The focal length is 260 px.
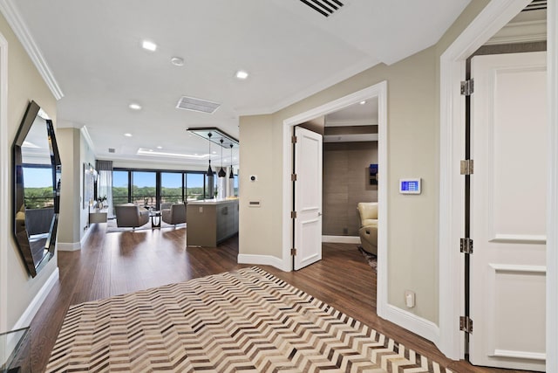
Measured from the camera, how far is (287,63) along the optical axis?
273 cm

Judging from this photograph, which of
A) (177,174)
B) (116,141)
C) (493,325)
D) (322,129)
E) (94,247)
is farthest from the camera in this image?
(177,174)

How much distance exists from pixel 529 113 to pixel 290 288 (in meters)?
2.80

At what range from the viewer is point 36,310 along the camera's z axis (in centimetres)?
258

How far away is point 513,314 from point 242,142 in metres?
3.76

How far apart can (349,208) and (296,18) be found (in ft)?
15.1

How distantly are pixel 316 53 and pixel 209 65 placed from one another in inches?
44.4

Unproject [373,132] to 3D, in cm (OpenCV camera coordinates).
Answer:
(190, -109, 518)

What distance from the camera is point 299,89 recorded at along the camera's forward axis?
3.46 metres

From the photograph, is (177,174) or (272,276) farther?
(177,174)

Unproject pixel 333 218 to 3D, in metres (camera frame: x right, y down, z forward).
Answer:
(1.28, 0.76, 6.05)

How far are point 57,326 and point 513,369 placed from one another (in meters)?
3.69

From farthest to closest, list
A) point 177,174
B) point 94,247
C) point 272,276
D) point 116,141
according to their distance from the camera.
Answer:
point 177,174 → point 116,141 → point 94,247 → point 272,276

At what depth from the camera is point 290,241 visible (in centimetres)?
392

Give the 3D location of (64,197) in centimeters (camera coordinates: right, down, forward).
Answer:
(-422, 22, 509)

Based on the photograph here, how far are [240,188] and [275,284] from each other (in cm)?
171

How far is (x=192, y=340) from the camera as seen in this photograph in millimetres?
2143

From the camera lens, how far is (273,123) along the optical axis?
13.8 ft

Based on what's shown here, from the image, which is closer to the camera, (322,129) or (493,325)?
(493,325)

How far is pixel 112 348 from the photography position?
2020mm

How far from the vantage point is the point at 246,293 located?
10.2ft

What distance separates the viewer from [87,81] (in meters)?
3.14

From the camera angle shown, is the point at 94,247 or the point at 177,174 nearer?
the point at 94,247
